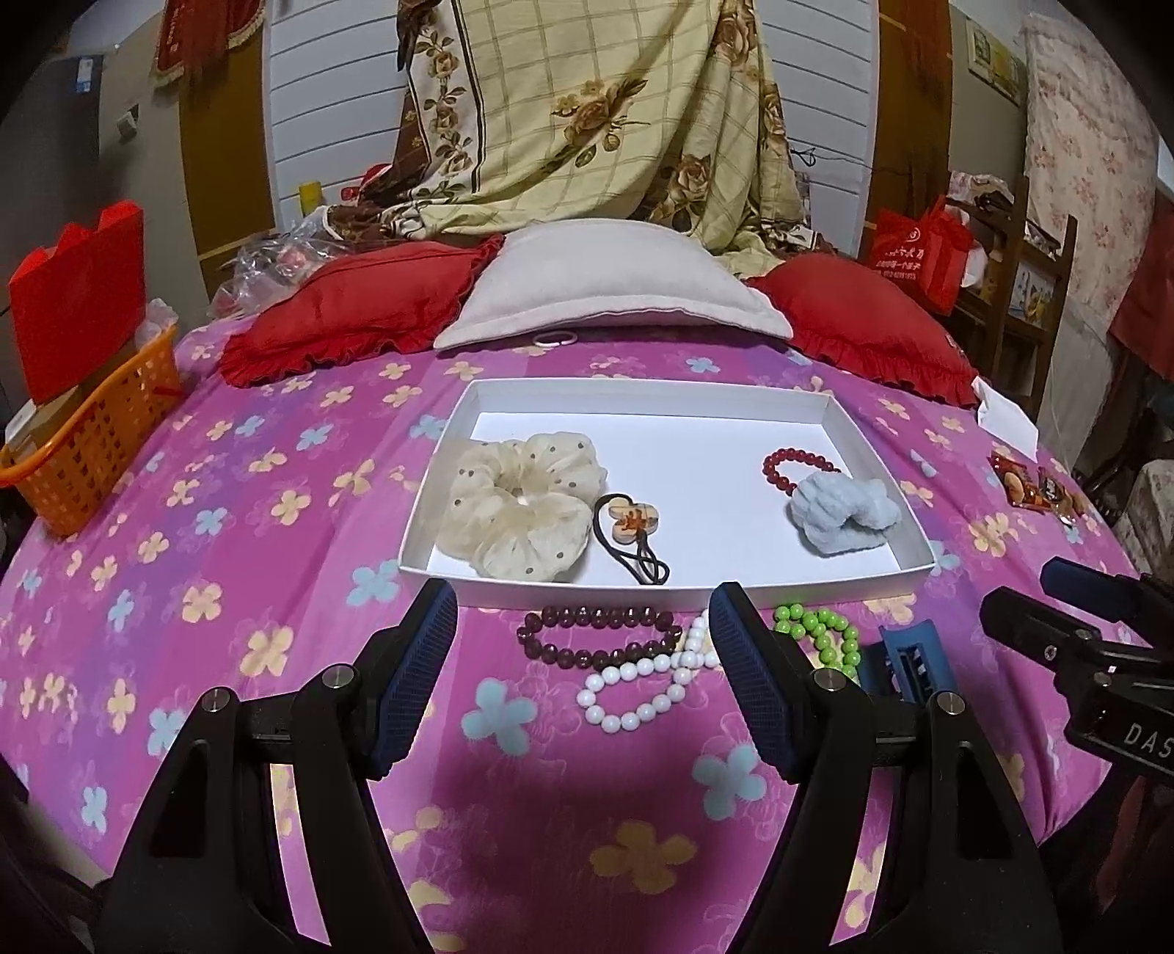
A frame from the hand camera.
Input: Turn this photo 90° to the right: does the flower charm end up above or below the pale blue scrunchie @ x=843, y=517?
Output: above
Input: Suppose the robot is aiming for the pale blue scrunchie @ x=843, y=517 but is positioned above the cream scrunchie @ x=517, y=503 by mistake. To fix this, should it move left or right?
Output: right
